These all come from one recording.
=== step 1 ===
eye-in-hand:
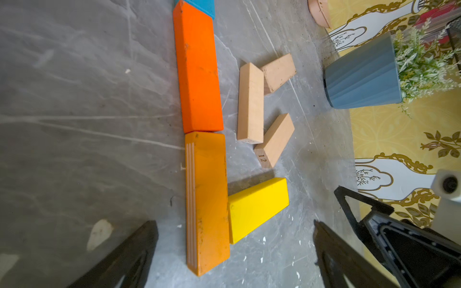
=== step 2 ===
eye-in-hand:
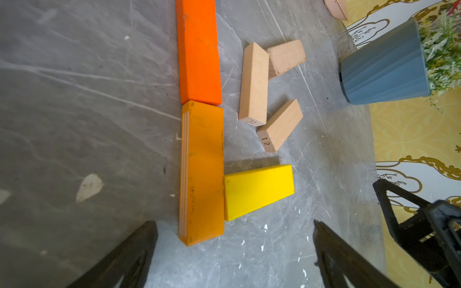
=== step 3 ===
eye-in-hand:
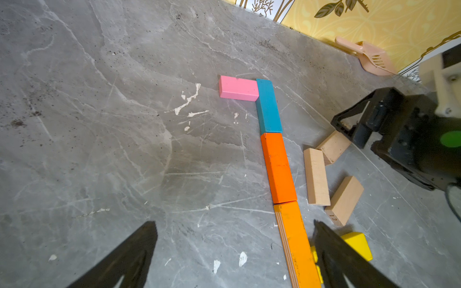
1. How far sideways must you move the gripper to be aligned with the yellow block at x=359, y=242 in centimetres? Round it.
17 right
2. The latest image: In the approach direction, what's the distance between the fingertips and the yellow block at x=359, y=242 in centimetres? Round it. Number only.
7
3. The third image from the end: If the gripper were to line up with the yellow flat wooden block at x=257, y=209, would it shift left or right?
right
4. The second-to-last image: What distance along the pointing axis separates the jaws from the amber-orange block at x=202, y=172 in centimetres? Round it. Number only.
3
